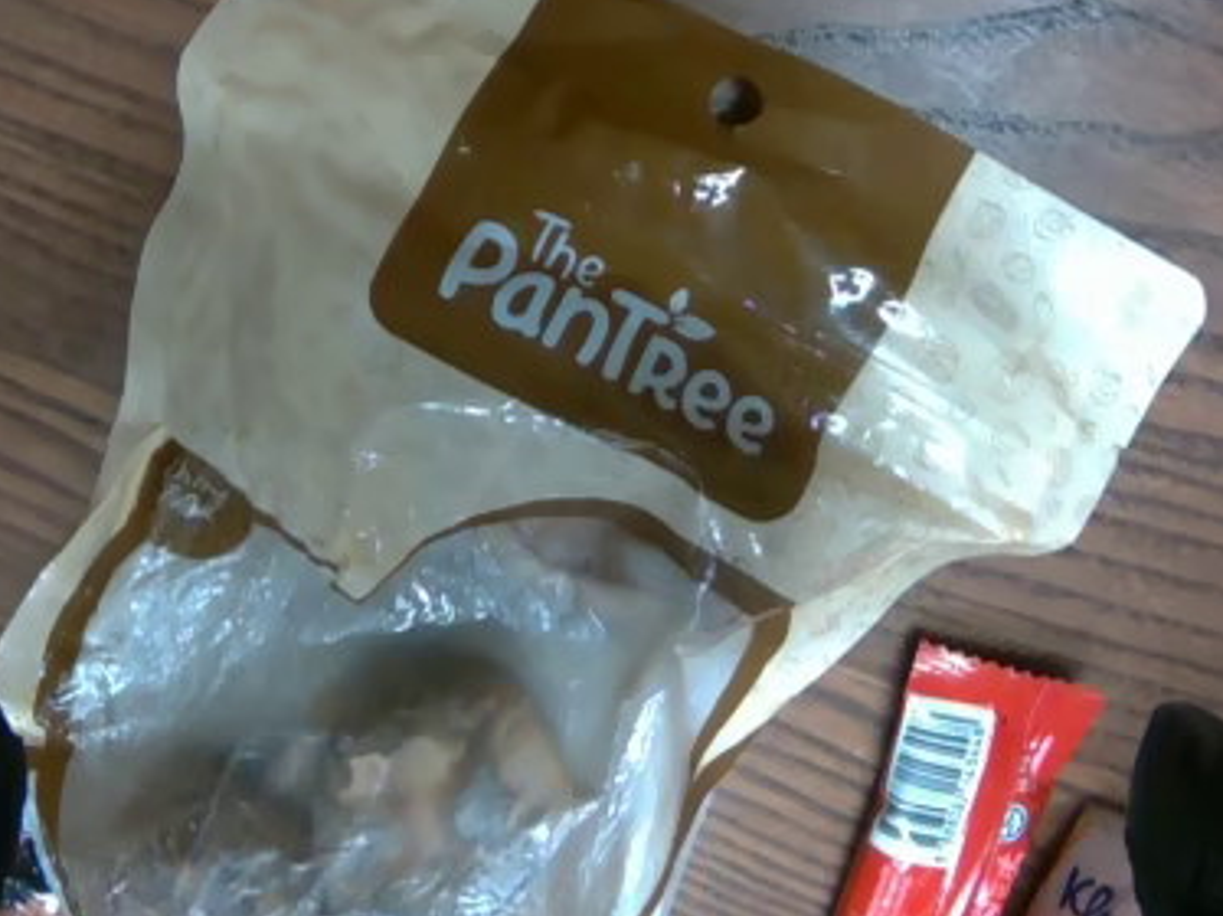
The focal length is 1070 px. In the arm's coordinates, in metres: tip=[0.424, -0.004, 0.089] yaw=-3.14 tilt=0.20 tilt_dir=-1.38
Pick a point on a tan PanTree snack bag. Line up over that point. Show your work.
Tan PanTree snack bag: pixel (629, 351)
Where the gripper would land: (572, 496)
Error right in the picture ≈ 0.008 m
Error up in the picture ≈ 0.022 m
Picture right, in the arm's axes = (cos(yaw), sin(yaw)) = (cos(-3.14), sin(-3.14)) = (-1.000, -0.002)
Picture up, in the arm's axes = (-sin(yaw), cos(yaw)) = (0.002, -1.000)
Move = error right · picture right + error up · picture up = 0.008 · (-1.000, -0.002) + 0.022 · (0.002, -1.000) = (-0.008, -0.022) m
New position = tip + move = (0.424, -0.004) + (-0.008, -0.022) = (0.416, -0.026) m
Distance to move = √((-0.008)² + (-0.022)²) = 0.023 m
Lined up to begin with (within 0.02 m)? 0.023 ≥ 0.02, so no
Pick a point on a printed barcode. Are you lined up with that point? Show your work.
Printed barcode: pixel (946, 727)
Where the gripper would land: (572, 496)
Error right in the picture ≈ 0.067 m
Error up in the picture ≈ -0.049 m
Picture right, in the arm's axes = (cos(yaw), sin(yaw)) = (cos(-3.14), sin(-3.14)) = (-1.000, -0.002)
Picture up, in the arm's axes = (-sin(yaw), cos(yaw)) = (0.002, -1.000)
Move = error right · picture right + error up · picture up = 0.067 · (-1.000, -0.002) + (-0.049) · (0.002, -1.000) = (-0.067, 0.049) m
New position = tip + move = (0.424, -0.004) + (-0.067, 0.049) = (0.357, 0.045) m
Distance to move = √((-0.067)² + 0.049²) = 0.083 m
Lined up (within 0.02 m)? 0.083 ≥ 0.02, so no
